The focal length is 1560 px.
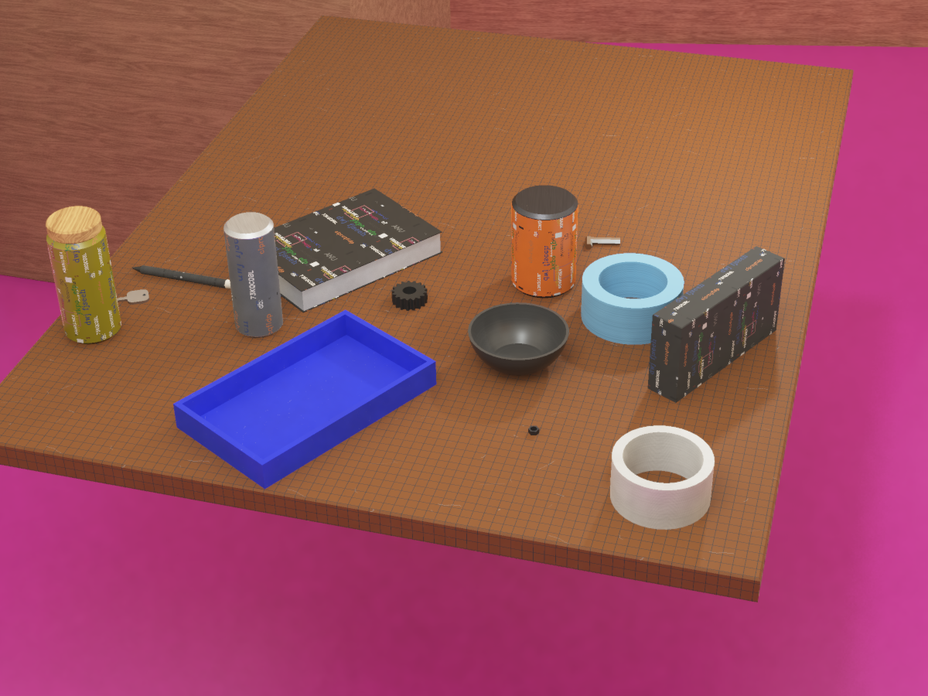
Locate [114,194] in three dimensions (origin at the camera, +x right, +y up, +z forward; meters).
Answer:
(-0.633, 0.278, 2.835)

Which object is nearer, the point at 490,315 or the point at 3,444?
the point at 3,444

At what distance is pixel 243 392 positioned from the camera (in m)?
1.640

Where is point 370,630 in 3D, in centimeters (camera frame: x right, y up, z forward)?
(-13.5, -40.5, 223.9)

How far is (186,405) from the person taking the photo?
1.587m

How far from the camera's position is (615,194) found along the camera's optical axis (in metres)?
1.974

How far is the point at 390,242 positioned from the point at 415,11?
1.119 meters

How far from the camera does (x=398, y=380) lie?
1.608 metres

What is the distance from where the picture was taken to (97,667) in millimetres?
2188

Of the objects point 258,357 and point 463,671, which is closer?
point 258,357

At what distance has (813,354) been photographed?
9.104 feet

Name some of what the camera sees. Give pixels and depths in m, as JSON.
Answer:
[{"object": "hex key", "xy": [601, 241], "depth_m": 1.871}]

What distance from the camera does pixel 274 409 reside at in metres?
1.615

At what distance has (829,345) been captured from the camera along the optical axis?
110.13 inches

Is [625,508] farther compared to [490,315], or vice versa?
[490,315]

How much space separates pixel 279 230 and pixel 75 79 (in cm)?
102.6

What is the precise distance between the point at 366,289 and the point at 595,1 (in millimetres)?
2189

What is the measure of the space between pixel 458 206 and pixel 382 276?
185 millimetres
